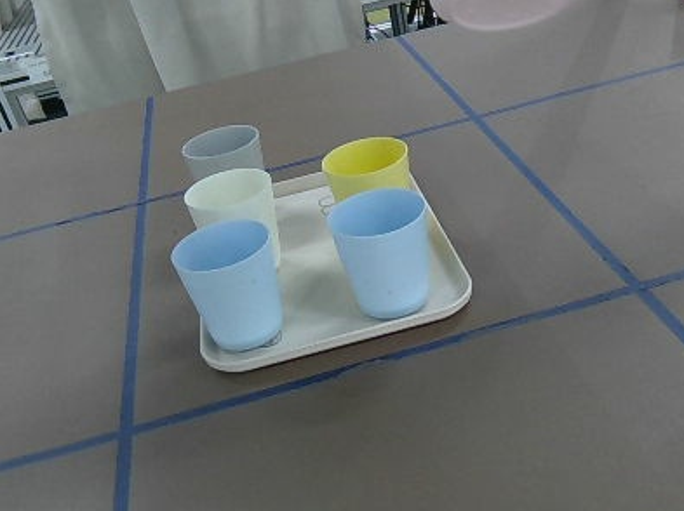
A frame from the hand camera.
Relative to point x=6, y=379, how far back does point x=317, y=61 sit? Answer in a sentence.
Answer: My estimate is 23.2 inches.
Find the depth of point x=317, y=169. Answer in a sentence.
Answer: It's 36.2 inches away.
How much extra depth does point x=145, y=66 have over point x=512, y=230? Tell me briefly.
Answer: 44.1 inches, approximately.
